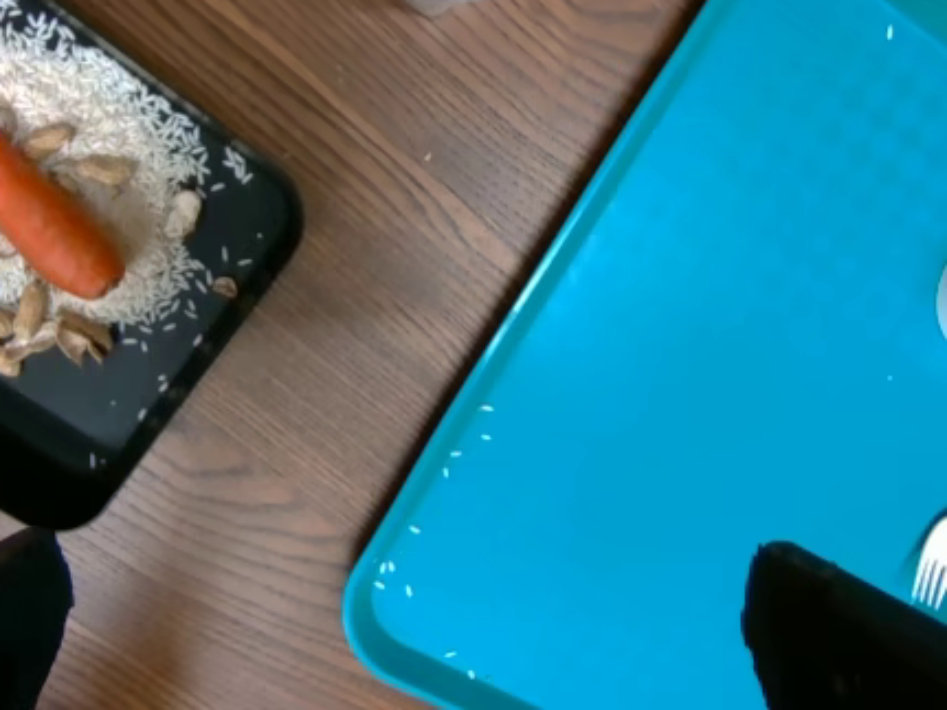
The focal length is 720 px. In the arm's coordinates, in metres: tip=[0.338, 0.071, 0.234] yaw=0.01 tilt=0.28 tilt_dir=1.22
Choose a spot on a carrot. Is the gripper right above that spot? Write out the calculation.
Carrot: pixel (38, 214)
Where the gripper would land: (356, 287)
Offset right in the picture ≈ -0.125 m
Offset up in the picture ≈ 0.035 m
Picture right, in the arm's axes = (cos(yaw), sin(yaw)) = (cos(0.01), sin(0.01)) = (1.000, 0.010)
Picture up, in the arm's axes = (-sin(yaw), cos(yaw)) = (-0.010, 1.000)
Move = offset right × picture right + offset up × picture up = -0.125 × (1.000, 0.010) + 0.035 × (-0.010, 1.000) = (-0.125, 0.034) m
New position = tip + move = (0.338, 0.071) + (-0.125, 0.034) = (0.213, 0.105) m
Length of the move = √((-0.125)² + 0.034²) = 0.130 m
Lined up (within 0.02 m)? 0.130 ≥ 0.02, so no
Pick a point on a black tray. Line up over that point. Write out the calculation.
Black tray: pixel (38, 438)
Where the gripper would land: (356, 287)
Offset right in the picture ≈ -0.148 m
Offset up in the picture ≈ -0.070 m
Picture right, in the arm's axes = (cos(yaw), sin(yaw)) = (cos(0.01), sin(0.01)) = (1.000, 0.010)
Picture up, in the arm's axes = (-sin(yaw), cos(yaw)) = (-0.010, 1.000)
Move = offset right × picture right + offset up × picture up = -0.148 × (1.000, 0.010) + (-0.070) × (-0.010, 1.000) = (-0.147, -0.071) m
New position = tip + move = (0.338, 0.071) + (-0.147, -0.071) = (0.191, 0.000) m
Length of the move = √((-0.147)² + (-0.071)²) = 0.163 m
Lined up to begin with (within 0.02 m)? 0.163 ≥ 0.02, so no
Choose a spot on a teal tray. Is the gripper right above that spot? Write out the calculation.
Teal tray: pixel (721, 401)
Where the gripper would land: (356, 287)
Offset right in the picture ≈ 0.179 m
Offset up in the picture ≈ -0.057 m
Picture right, in the arm's axes = (cos(yaw), sin(yaw)) = (cos(0.01), sin(0.01)) = (1.000, 0.010)
Picture up, in the arm's axes = (-sin(yaw), cos(yaw)) = (-0.010, 1.000)
Move = offset right × picture right + offset up × picture up = 0.179 × (1.000, 0.010) + (-0.057) × (-0.010, 1.000) = (0.180, -0.055) m
New position = tip + move = (0.338, 0.071) + (0.180, -0.055) = (0.518, 0.016) m
Length of the move = √(0.180² + (-0.055)²) = 0.188 m
Lined up (within 0.02 m)? 0.188 ≥ 0.02, so no
